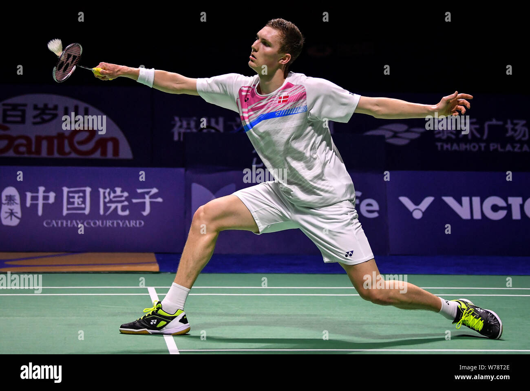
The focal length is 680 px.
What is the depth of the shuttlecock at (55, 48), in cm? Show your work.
Opposite edges: (58, 39), (59, 57)
Physical size ≈ 11.7 cm
Apparent size = √((59 − 58)² + (57 − 39)²) = 18 px
Distance from the camera = focal length × physical size ÷ apparent size = 680 × 11.7 ÷ 18 = 442.0 cm
